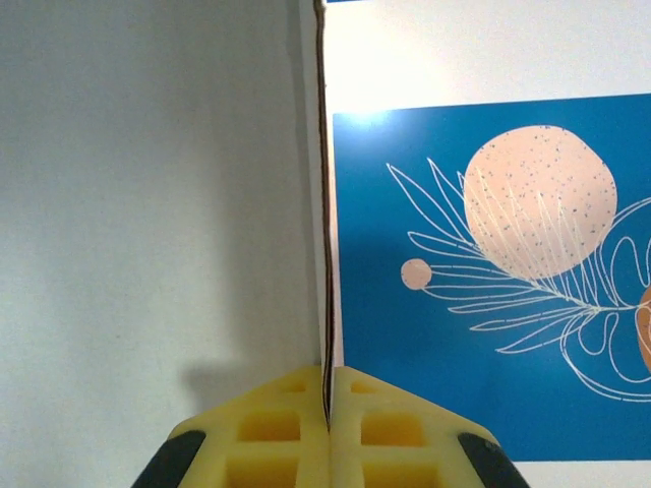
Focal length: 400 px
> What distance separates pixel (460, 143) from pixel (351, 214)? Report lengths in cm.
14.7 cm
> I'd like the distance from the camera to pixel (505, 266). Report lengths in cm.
45.8 cm
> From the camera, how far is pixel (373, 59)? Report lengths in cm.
45.1 cm
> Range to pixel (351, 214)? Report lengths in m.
0.462 m
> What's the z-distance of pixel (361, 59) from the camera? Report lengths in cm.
45.2 cm
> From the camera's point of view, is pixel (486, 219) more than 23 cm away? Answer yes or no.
yes
